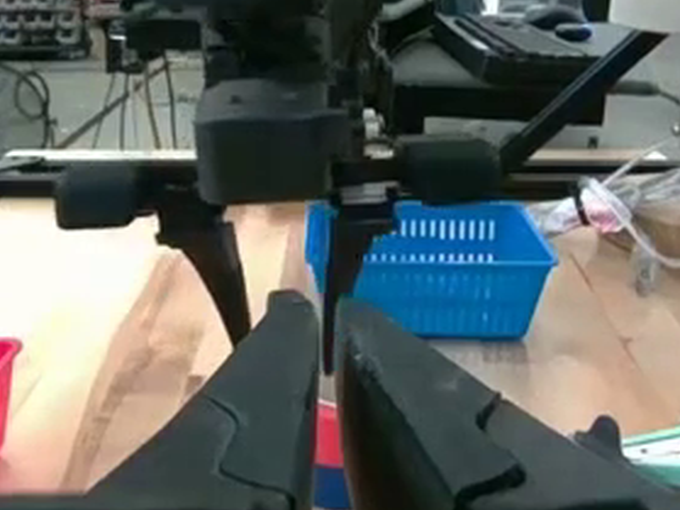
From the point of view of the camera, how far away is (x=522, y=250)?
0.58 meters

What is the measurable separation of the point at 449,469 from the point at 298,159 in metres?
0.22

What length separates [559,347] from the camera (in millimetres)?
526

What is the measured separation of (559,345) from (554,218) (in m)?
0.22

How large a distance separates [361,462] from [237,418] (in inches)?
0.93

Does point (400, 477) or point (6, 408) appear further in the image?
point (6, 408)

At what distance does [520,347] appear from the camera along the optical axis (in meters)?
0.53

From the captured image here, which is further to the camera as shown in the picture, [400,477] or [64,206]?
[64,206]

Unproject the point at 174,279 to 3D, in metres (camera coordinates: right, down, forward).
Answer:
(-0.127, 0.018, 0.594)

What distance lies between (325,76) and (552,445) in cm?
24.2

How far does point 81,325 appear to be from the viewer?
0.52 m

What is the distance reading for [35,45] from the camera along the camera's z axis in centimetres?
392.4

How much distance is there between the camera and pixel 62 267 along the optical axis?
2.009ft

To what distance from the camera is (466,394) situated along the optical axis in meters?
0.08

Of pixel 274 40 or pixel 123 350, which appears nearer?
pixel 274 40

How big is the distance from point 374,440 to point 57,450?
0.35 m

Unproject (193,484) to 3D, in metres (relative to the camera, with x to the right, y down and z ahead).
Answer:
(-0.011, 0.017, 0.059)

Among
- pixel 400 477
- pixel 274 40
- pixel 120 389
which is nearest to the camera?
pixel 400 477

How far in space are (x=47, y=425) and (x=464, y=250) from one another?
1.129 ft

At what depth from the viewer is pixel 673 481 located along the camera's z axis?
386mm

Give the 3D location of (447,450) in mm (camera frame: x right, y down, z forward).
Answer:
(9, 16, 68)

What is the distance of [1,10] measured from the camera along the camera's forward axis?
12.530 ft

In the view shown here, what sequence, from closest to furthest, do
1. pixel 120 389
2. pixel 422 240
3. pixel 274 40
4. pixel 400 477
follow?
pixel 400 477 → pixel 274 40 → pixel 120 389 → pixel 422 240
